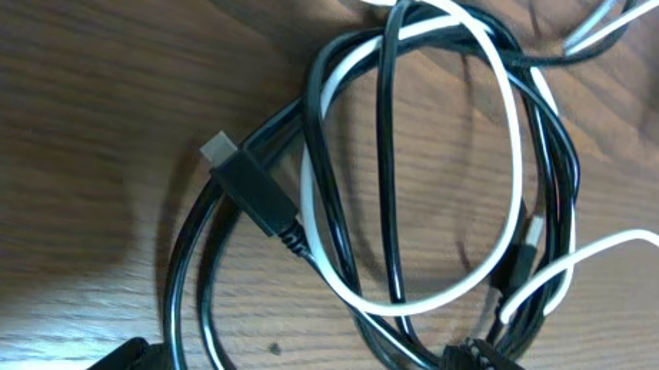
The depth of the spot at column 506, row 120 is 7.5 in.
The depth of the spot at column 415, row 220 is 6.6 in.
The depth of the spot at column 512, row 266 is 7.6 in.
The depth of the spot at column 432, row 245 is 6.9 in.
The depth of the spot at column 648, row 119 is 10.0 in.
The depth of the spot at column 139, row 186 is 4.5 in.
